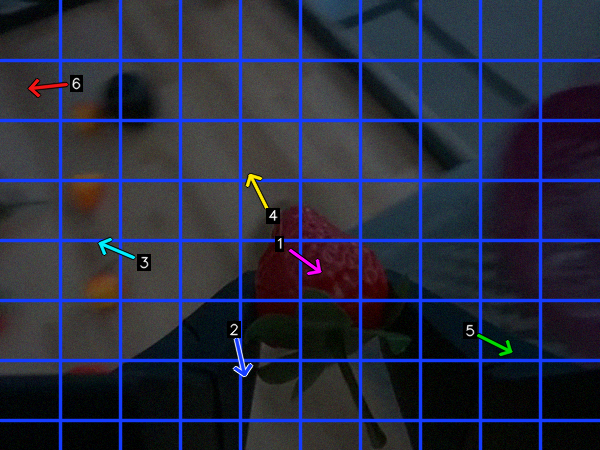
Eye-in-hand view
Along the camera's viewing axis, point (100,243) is 38 cm out.
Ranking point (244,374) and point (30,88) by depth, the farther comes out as point (30,88).
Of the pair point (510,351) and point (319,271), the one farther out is point (319,271).
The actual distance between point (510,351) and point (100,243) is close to 39 cm.
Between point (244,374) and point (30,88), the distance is 53 cm.
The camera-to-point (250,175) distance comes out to 42 cm.
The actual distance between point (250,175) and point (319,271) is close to 35 cm.
